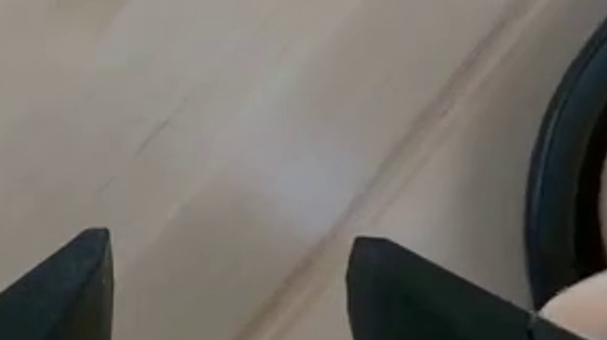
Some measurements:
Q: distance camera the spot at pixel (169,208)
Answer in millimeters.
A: 168 millimeters.
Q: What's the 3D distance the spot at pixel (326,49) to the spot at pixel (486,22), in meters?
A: My estimate is 0.044 meters.
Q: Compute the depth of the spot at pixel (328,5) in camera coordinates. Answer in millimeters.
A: Its depth is about 179 millimeters.
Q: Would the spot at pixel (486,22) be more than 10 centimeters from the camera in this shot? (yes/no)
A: Yes.
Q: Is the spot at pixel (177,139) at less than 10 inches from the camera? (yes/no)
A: Yes.
